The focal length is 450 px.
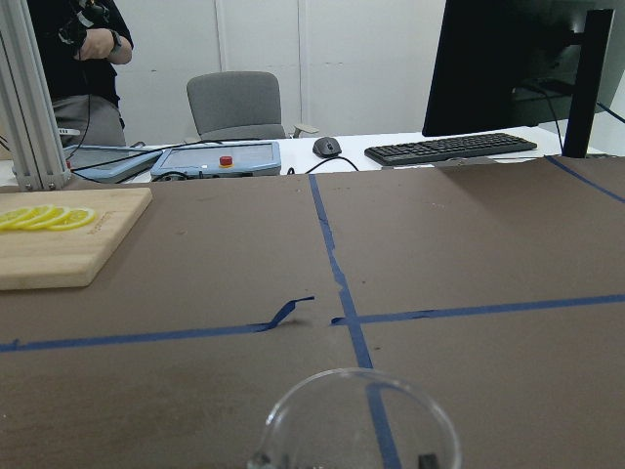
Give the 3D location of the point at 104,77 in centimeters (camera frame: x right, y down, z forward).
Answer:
(-74.8, -55.7, 161.7)

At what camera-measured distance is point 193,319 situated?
0.378 m

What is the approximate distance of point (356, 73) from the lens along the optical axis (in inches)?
98.70

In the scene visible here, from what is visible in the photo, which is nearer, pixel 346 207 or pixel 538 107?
pixel 346 207

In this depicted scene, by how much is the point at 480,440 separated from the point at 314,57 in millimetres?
2432

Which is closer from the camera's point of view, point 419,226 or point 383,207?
point 419,226

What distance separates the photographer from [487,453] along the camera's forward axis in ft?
0.837

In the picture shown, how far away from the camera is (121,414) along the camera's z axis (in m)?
0.287

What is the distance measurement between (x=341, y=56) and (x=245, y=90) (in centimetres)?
67.1

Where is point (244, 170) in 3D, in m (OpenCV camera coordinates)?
(-0.156, -0.141, 1.018)

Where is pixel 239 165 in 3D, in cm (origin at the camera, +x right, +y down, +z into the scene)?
(-16.9, -15.4, 103.3)

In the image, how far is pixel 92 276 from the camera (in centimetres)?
43.5

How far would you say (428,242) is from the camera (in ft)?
1.640

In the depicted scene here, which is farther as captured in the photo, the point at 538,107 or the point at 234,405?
the point at 538,107

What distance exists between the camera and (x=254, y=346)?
0.345 metres

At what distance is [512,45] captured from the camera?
2.525ft

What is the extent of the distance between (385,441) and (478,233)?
316 mm

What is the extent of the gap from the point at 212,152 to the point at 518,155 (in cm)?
77.5

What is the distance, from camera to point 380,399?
29.4 cm

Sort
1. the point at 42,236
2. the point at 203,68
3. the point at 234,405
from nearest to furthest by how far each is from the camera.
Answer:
1. the point at 234,405
2. the point at 42,236
3. the point at 203,68

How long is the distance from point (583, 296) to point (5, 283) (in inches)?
20.71

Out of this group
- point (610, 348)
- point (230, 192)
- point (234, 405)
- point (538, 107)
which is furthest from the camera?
point (538, 107)

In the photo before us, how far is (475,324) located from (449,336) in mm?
29
